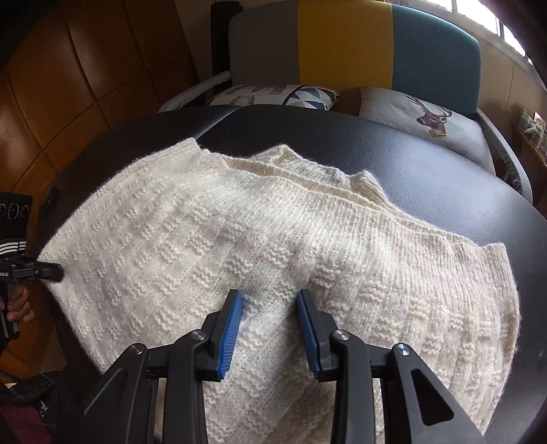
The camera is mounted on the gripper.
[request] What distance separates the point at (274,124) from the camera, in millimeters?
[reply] 304 millimeters
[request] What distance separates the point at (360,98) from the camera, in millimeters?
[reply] 601 millimeters
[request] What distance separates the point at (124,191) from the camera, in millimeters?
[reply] 176 millimeters
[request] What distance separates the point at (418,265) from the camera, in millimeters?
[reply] 105 millimeters
